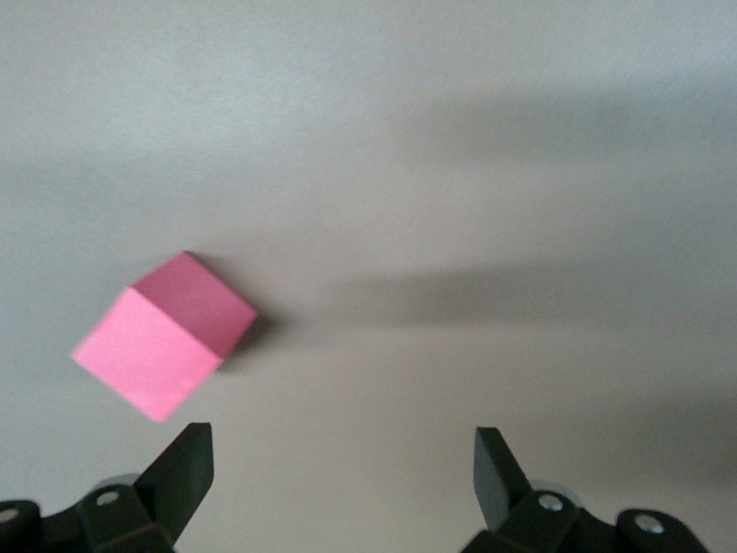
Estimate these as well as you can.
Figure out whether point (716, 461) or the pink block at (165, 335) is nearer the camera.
the pink block at (165, 335)
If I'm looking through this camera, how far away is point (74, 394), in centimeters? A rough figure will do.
32 centimeters
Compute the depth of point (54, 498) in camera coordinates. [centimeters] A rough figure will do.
36 centimeters
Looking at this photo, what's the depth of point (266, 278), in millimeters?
276 millimeters
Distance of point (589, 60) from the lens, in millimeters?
221 millimeters
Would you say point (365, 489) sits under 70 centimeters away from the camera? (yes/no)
yes
